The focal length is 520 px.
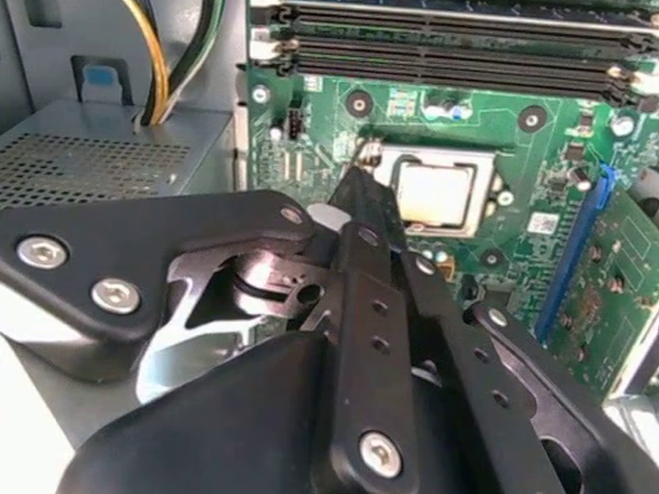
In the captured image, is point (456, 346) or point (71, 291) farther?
point (456, 346)

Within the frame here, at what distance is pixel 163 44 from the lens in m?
0.227

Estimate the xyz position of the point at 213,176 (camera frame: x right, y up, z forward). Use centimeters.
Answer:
(-4.9, 3.0, 21.7)

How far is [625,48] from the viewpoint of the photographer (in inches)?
7.72

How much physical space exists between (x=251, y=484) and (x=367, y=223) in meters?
0.081

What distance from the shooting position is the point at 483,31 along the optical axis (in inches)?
7.84

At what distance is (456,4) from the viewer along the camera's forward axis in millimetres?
183

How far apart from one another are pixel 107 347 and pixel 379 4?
154 millimetres

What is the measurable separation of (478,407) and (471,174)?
16.6 centimetres

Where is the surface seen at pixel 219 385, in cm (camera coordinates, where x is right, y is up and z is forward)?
(-1.6, -2.0, 7.5)

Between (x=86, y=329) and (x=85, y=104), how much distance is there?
206mm

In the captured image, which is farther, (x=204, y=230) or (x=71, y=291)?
(x=204, y=230)

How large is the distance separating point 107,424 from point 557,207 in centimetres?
22.9

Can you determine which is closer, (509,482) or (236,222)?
(509,482)

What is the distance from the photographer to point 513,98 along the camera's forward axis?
219mm

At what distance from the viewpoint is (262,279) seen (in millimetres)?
113

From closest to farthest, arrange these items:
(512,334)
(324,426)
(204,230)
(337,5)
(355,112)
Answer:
(324,426)
(204,230)
(512,334)
(337,5)
(355,112)

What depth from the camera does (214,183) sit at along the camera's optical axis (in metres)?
0.221

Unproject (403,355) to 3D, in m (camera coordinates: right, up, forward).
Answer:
(0.013, -0.018, 0.088)

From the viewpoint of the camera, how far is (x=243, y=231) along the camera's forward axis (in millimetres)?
104

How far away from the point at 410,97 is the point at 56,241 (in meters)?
0.175

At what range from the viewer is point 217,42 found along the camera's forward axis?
22.4 centimetres

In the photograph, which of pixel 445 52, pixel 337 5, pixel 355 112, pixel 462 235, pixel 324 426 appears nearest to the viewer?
pixel 324 426
